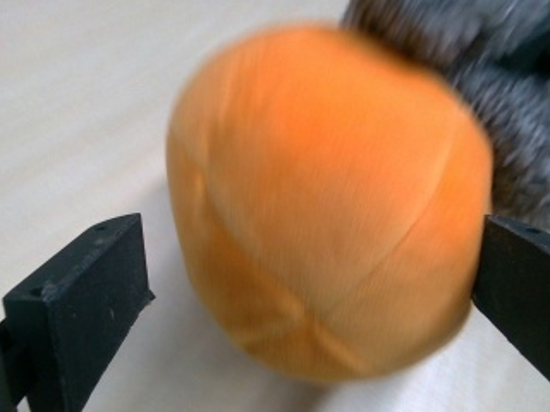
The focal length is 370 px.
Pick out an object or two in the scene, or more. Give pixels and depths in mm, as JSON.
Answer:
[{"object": "orange ball", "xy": [323, 198], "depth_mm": 90}]

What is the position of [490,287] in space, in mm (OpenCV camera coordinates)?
(52, 20, 89)

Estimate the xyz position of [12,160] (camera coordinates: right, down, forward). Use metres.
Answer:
(-0.146, -0.025, 0.207)

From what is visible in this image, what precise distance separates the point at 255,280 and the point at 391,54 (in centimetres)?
7.6

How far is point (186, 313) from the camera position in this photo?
0.168 m

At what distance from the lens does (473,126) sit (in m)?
0.103

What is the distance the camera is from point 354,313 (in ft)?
0.300

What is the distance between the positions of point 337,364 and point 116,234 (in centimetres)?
6.6

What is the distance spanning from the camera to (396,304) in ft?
0.302

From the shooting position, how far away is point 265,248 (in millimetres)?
94

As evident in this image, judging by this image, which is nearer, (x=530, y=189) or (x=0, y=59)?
(x=530, y=189)

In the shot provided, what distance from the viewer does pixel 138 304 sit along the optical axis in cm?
9.8

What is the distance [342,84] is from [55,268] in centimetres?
7.8

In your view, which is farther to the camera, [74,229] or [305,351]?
[74,229]

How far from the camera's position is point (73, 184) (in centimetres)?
20.2

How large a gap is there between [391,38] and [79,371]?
0.113 metres

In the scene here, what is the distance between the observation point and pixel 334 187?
0.090m

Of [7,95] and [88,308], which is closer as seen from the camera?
[88,308]
